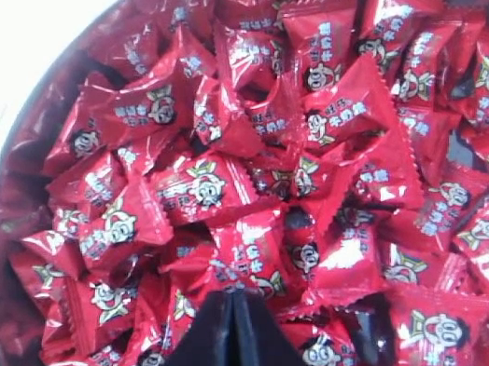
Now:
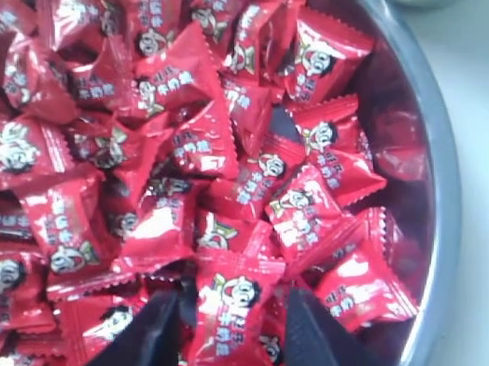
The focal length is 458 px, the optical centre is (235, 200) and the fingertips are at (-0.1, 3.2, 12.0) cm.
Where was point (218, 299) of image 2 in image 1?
[421, 337]
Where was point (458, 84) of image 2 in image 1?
out of view
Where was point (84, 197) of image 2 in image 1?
[273, 228]
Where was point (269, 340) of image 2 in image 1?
out of view
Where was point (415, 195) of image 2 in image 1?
out of view
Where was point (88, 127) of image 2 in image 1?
[265, 160]
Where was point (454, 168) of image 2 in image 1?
out of view
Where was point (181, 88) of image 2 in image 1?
[354, 118]
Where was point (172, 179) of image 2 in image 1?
[354, 209]
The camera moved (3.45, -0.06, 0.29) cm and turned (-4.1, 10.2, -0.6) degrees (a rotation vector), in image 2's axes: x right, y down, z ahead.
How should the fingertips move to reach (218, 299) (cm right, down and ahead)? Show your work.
Same point in image 1: (421, 337)
Lens distortion: small
Corrected for the turn = (421, 337) rotated by (4.1, -10.2, 0.6) degrees = (328, 297)
Parallax in x = 328 − 218 = 110 px
Pixels from centre = 328 − 235 = 93 px
Depth = (focal length × move right − pixels from centre × move ahead) / parallax = (458 × 3.45 − 93 × 0.29) / 110 = (1580.1 − 26.97) / 110 = 1553.13 / 110 = 14.1 cm
Right of the camera = (x − centre x) × depth / focal length = (218 − 235) × 14.1 / 458 = -0.5 cm
Down from the camera = (y − centre y) × depth / focal length = (299 − 200) × 14.1 / 458 = 3.0 cm
From the fingertips = (right, down, depth) − fingertips = (-0.5, 3.0, 14.1) − (-0.1, 3.2, 12.0) = (-0.4, -0.2, 2.1) cm
Would the fingertips close on that exact spot? no
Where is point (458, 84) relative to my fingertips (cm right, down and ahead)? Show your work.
Same point in image 1: out of view, so can't triangulate
Estimated depth ≈ 19.0 cm
Right of the camera ≈ 9.1 cm
Down from the camera ≈ -4.8 cm
From the fingertips = (right, down, depth) − fingertips = (9.1, -4.8, 19.0) − (-0.1, 3.2, 12.0) = (9.2, -8.0, 7.0) cm
Would the fingertips close on that exact spot? no
